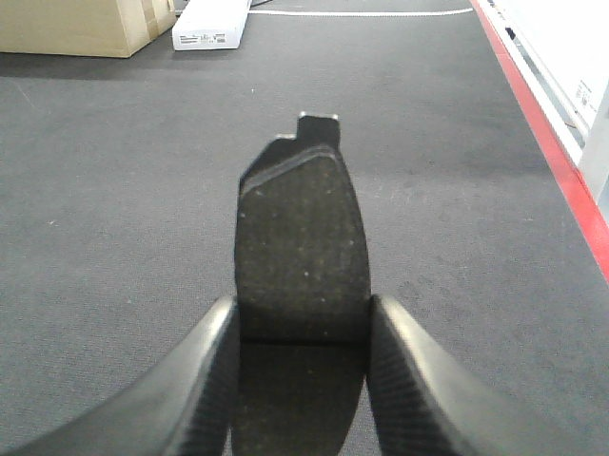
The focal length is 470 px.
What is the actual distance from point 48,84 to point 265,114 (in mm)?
450

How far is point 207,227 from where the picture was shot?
1.788ft

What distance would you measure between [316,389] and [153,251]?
16.20 inches

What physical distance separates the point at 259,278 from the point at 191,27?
98.9 centimetres

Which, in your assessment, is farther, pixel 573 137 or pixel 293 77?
pixel 293 77

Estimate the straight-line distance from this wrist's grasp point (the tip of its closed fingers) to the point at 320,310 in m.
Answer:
0.017

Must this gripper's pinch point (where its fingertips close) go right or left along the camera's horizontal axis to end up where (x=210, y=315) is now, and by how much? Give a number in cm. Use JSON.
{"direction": "left", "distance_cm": 2.1}

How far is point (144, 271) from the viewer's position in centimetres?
49.2

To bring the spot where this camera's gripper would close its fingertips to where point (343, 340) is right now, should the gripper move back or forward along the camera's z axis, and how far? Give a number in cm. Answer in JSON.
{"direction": "forward", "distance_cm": 1.8}

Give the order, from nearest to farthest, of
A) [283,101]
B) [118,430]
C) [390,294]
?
[118,430]
[390,294]
[283,101]

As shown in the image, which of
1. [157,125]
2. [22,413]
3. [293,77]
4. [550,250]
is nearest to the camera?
[22,413]

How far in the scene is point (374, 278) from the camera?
472mm

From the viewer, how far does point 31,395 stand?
384 millimetres

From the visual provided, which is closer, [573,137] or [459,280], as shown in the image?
[459,280]

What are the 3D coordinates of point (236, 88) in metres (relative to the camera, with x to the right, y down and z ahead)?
(-0.124, -0.227, 0.858)

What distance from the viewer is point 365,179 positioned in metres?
0.614

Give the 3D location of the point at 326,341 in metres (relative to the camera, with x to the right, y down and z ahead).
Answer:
(0.006, 0.037, 0.138)

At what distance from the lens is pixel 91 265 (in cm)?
50.1

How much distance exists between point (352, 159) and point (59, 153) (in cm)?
42.4

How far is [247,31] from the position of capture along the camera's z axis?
3.641ft

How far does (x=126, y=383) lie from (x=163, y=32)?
93.8 centimetres

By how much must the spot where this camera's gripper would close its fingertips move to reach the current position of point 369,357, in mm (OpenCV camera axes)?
(17, 9, 6)

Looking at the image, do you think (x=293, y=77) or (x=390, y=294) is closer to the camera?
(x=390, y=294)

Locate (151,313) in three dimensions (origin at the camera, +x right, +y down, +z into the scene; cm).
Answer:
(-14.4, 9.4, 44.8)

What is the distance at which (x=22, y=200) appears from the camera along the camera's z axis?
0.599 m

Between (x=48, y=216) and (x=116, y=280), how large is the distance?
162 millimetres

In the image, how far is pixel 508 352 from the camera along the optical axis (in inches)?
15.72
